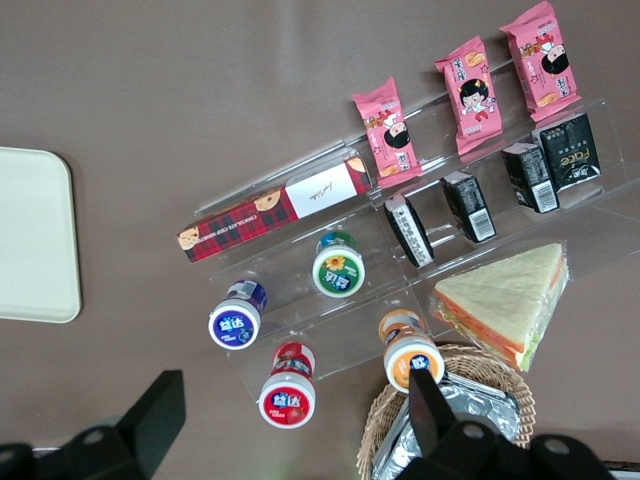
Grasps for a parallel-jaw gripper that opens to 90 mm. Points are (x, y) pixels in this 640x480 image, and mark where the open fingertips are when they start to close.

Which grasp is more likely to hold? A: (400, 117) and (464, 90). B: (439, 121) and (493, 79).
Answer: B

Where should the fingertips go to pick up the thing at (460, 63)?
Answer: [[435, 117], [496, 75]]

